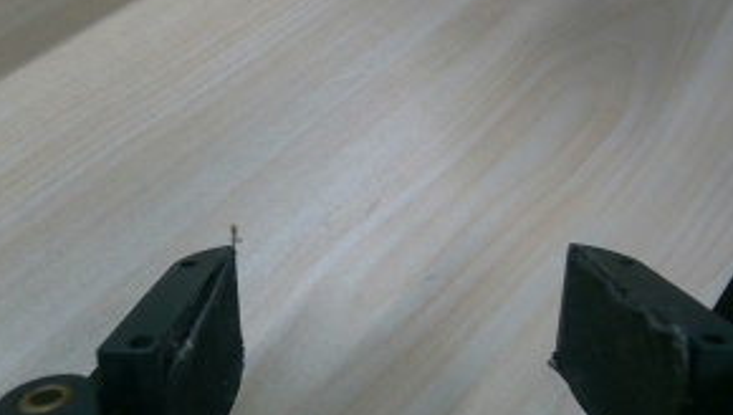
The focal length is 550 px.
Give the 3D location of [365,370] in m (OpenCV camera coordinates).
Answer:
(0.000, 0.036, 0.119)

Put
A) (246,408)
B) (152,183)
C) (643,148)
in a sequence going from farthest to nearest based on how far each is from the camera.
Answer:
(643,148), (152,183), (246,408)

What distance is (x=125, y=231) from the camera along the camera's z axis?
0.128 m

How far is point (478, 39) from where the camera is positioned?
17.4 centimetres

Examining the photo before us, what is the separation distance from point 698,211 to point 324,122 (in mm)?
106

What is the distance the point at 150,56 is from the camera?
0.506 feet

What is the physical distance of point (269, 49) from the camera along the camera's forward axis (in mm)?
161

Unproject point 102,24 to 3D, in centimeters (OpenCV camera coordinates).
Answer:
(-7.6, -5.2, 15.8)

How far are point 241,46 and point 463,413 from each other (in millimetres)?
116

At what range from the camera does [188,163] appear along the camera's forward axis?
5.47 inches

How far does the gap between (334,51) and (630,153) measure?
0.091 m

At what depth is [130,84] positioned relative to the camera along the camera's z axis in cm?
14.9

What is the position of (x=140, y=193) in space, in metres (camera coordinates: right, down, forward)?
(-0.055, -0.003, 0.133)

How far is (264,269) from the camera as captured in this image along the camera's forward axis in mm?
127

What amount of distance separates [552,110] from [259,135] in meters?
0.086

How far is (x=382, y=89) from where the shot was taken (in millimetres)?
159

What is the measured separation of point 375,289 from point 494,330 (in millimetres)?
29

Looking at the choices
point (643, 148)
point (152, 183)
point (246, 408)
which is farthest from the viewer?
point (643, 148)

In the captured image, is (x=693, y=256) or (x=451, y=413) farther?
(x=693, y=256)

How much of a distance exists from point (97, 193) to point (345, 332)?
69 millimetres

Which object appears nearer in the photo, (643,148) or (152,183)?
(152,183)

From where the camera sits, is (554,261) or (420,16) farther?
(420,16)

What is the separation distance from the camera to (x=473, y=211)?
14.3 cm
